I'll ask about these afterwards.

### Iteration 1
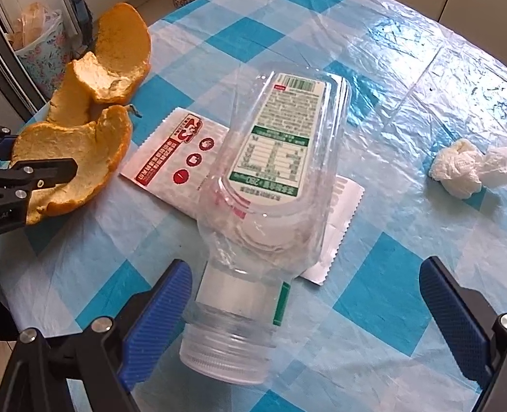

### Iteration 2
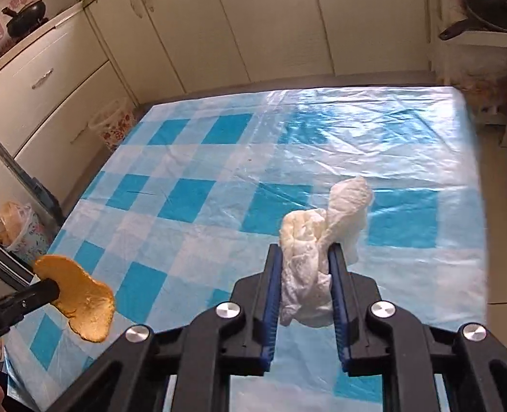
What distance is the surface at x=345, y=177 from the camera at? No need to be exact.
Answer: 25 cm
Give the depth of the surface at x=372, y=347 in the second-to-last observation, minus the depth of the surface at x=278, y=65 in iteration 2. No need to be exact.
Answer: -94 cm
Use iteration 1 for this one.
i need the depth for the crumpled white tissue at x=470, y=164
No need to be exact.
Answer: 16 cm
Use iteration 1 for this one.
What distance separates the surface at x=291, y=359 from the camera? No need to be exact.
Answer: 14 cm
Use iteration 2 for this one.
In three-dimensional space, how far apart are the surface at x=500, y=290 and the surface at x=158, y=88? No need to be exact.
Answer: 159 cm
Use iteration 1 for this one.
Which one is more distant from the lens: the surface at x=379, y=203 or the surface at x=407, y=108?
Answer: the surface at x=407, y=108
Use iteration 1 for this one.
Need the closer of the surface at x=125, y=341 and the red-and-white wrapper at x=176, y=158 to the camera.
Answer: the surface at x=125, y=341
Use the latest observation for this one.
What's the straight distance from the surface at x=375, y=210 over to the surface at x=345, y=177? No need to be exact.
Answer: 5 cm
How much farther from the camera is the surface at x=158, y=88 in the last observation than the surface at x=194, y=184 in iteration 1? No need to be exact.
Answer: 121 cm
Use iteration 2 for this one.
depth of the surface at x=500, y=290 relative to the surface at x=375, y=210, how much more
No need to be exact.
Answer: 23 cm
